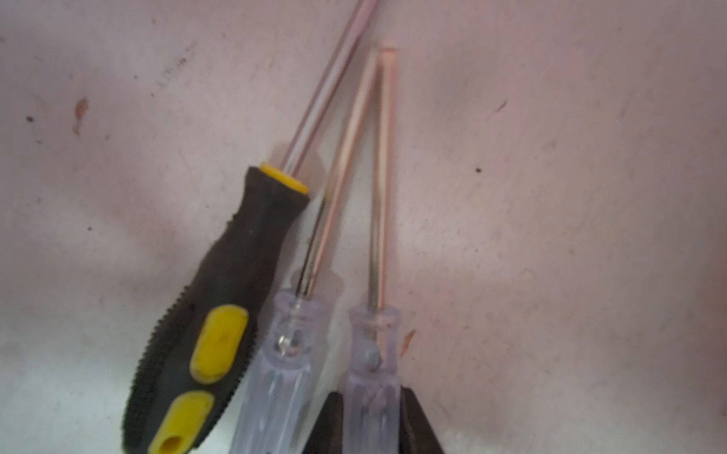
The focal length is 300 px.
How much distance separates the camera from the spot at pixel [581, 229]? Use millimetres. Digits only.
87
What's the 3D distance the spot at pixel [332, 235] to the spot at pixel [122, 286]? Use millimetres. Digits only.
71
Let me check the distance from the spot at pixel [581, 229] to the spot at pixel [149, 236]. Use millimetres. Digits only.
133
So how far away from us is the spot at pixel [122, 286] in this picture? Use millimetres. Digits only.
98
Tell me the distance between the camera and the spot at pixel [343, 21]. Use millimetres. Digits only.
88
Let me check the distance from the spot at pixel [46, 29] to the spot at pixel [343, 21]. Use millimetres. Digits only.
91
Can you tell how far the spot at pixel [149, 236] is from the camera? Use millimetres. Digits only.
96
